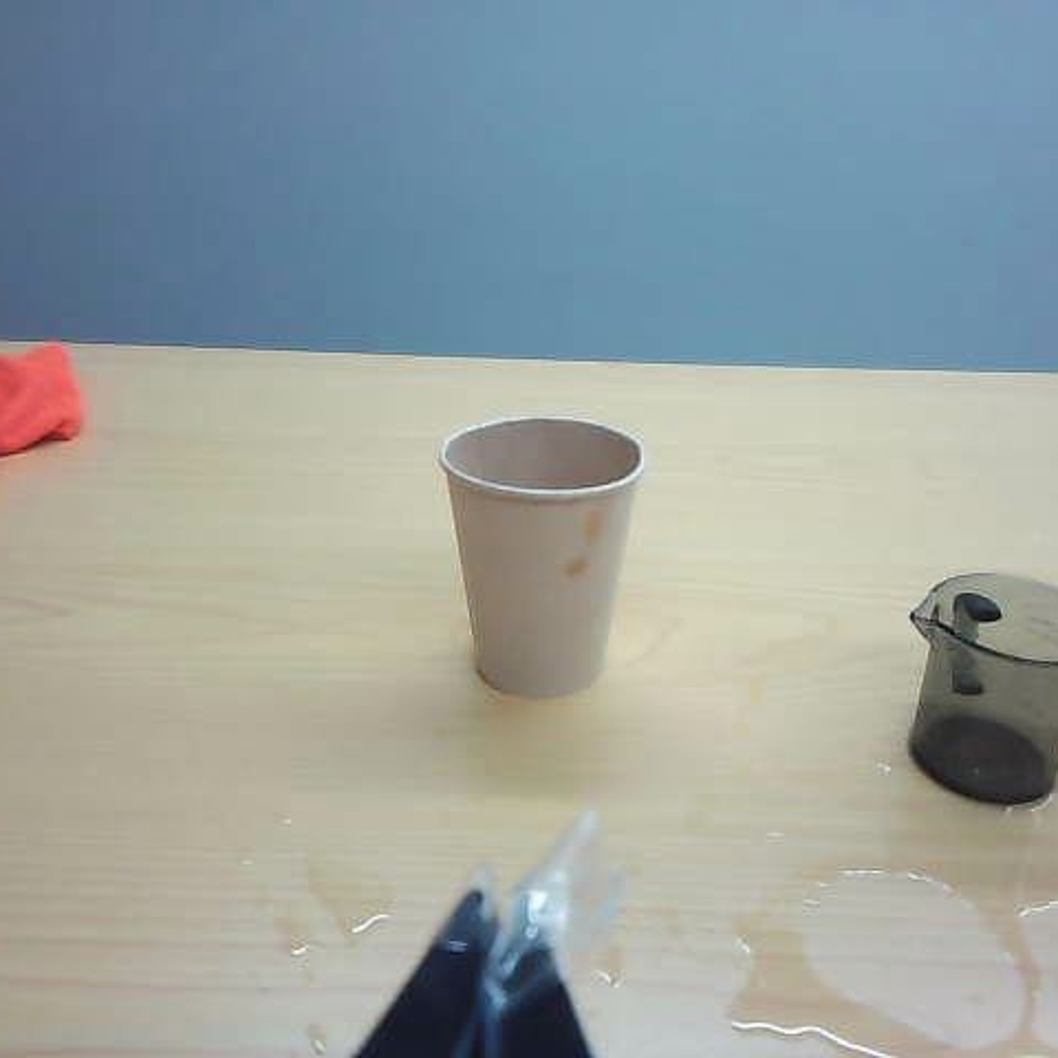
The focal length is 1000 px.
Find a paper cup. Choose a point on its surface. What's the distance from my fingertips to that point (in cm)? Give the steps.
Where the fingertips would meet: at (494, 932), depth ≈ 9.5 cm
Paper cup: at (541, 583), depth ≈ 36.2 cm
Ahead = object depth - fingertip depth = 36.2 - 9.5 = 26.7 cm
Right of the fingertips ≈ -0.9 cm
Down from the fingertips ≈ -1.9 cm
Total distance = √(ahead² + right² + down²) = √(26.7² + (-0.9)² + (-1.9)²) = 26.8 cm
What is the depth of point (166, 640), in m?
0.418
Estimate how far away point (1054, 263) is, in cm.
75.2
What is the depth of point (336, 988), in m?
0.274
